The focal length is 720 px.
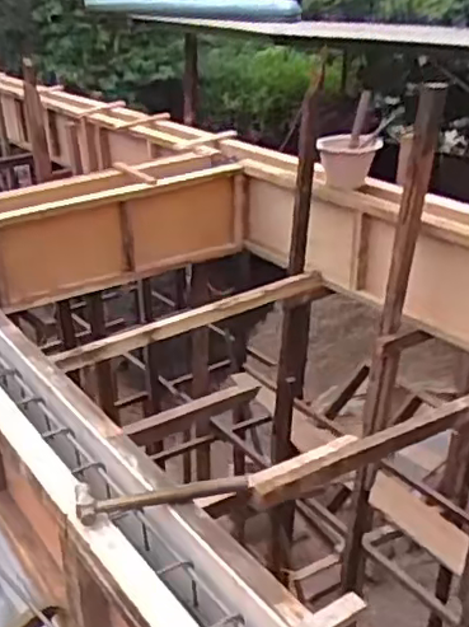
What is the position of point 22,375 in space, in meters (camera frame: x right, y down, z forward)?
(-0.505, 0.149, 1.664)

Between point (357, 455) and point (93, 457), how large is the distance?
82.0cm

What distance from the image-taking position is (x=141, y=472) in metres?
1.324

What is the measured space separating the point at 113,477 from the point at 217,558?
1.032ft

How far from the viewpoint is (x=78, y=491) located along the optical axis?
122.3 centimetres

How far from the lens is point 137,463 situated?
1.347m

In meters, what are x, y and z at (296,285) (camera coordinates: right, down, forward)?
(0.235, -0.097, 2.938)

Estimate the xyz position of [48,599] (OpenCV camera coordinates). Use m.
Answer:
(-0.407, 0.630, 1.490)

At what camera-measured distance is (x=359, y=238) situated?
9.546ft

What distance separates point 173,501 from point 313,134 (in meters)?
1.877

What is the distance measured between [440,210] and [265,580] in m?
1.841

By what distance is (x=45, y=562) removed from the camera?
1.622 meters

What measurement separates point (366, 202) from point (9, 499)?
1733 mm

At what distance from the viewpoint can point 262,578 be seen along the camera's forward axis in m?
1.107

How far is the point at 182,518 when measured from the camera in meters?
1.237

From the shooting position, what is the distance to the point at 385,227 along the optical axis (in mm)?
2842

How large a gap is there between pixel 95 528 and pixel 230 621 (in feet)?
0.920

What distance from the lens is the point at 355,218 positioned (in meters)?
2.825
